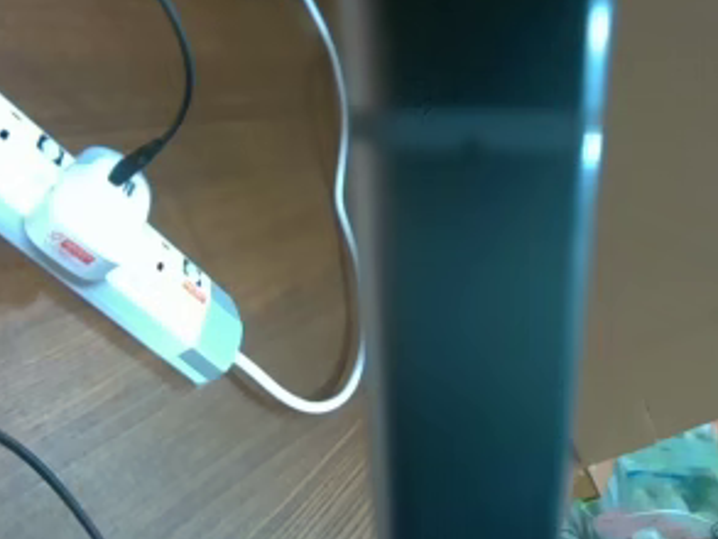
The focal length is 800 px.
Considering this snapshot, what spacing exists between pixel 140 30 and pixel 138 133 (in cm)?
9.6

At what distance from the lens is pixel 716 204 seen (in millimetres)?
843

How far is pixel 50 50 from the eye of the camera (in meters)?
0.541

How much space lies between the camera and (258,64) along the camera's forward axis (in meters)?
0.743

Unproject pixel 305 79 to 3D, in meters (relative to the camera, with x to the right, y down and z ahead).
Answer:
(-0.049, -0.183, 0.805)

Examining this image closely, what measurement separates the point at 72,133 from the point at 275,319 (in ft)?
0.611

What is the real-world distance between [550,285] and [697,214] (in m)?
0.888

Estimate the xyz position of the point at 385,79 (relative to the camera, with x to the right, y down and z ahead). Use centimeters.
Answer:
(0.2, -1.0, 4.4)

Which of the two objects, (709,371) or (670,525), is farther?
(670,525)

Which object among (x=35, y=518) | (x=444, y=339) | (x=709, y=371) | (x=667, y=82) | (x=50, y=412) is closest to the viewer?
(x=444, y=339)

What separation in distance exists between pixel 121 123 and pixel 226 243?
0.346 ft

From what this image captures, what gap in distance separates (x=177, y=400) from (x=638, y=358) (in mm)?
620

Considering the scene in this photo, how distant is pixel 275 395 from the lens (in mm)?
558

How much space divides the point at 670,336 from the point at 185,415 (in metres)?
0.625

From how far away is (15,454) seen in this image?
404mm

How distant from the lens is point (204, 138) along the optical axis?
63.2cm

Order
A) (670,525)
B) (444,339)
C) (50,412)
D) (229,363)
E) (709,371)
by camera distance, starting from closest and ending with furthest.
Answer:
(444,339) → (50,412) → (229,363) → (709,371) → (670,525)

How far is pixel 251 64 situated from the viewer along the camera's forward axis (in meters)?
0.735

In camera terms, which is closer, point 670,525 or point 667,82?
point 667,82

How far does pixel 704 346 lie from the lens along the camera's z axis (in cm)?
89.3

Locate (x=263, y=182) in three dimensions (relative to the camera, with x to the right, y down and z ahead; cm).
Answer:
(-7.5, -6.9, 67.3)

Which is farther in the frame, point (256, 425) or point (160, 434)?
point (256, 425)

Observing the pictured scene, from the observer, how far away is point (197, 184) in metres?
0.604
